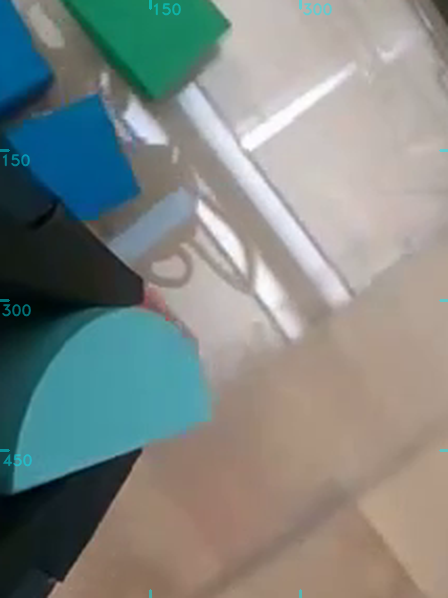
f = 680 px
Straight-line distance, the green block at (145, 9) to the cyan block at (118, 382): 5.2 inches.
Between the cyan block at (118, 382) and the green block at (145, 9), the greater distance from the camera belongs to the green block.
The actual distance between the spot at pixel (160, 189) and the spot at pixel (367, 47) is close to 3.1 inches.
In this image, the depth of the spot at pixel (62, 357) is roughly 3.1 inches.
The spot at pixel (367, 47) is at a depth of 8.4 inches.
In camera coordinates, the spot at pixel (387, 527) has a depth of 9.4 inches.
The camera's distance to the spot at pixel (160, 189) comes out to 8.4 inches.
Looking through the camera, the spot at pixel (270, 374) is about 8.9 inches away.
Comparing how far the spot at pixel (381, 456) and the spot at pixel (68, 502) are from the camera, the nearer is the spot at pixel (68, 502).
